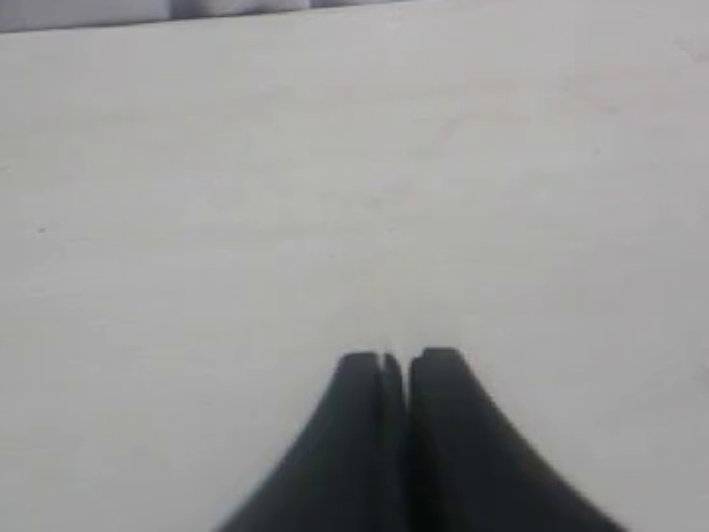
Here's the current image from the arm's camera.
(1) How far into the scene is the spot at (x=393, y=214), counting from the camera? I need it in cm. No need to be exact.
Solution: 46 centimetres
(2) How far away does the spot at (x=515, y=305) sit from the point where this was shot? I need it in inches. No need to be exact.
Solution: 16 inches
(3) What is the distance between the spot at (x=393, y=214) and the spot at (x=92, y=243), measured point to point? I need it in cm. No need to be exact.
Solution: 14 centimetres
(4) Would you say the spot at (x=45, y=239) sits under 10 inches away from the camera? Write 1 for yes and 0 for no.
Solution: 0
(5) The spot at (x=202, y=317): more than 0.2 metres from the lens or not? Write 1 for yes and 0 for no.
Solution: 1
